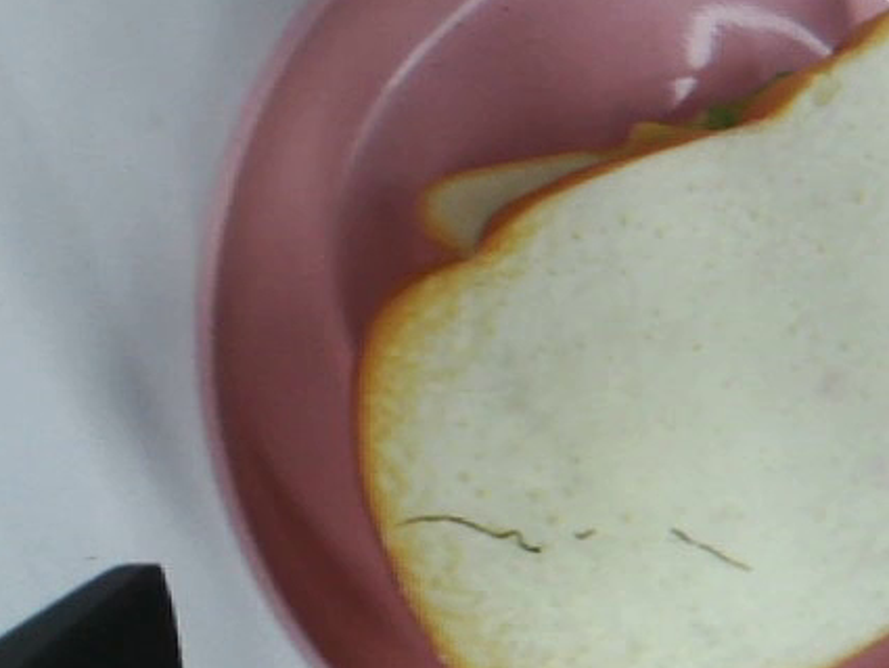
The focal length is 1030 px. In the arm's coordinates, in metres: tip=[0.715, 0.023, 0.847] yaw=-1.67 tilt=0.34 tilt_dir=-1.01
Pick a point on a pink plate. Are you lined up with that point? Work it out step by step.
Pink plate: pixel (496, 30)
Spot straight below the gripper: (480, 480)
Offset right in the image ≈ 0.012 m
Offset up in the image ≈ 0.084 m
Image right, in the arm's axes = (cos(yaw), sin(yaw)) = (cos(-1.67), sin(-1.67)) = (-0.099, -0.995)
Image up, in the arm's axes = (-sin(yaw), cos(yaw)) = (0.995, -0.099)
Move = offset right × image right + offset up × image up = 0.012 × (-0.099, -0.995) + 0.084 × (0.995, -0.099) = (0.082, -0.020) m
Goal = tip + move = (0.715, 0.023) + (0.082, -0.020) = (0.797, 0.003) m
Distance to move = √(0.082² + (-0.020)²) = 0.084 m
Lined up (within 0.02 m)? 0.084 ≥ 0.02, so no
